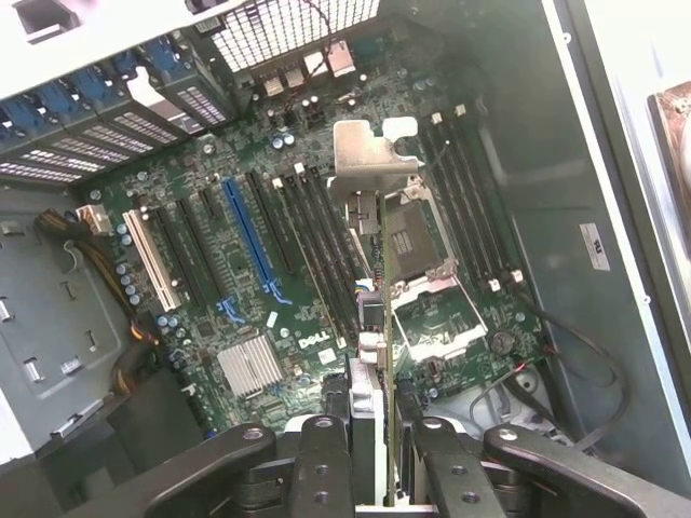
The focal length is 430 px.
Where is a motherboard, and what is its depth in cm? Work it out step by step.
Location: (233, 243)
Opposite edges: (158, 325), (492, 178)
Size in pixels = sqrt((492 - 158)**2 + (325 - 178)**2) = 365 px
True size ~ 30.5 cm
Depth = focal length * true size / size in pixels = 430 * 30.5 / 365 = 35.9 cm
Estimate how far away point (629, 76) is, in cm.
37.8
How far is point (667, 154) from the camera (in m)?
0.381
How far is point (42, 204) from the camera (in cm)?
30.4
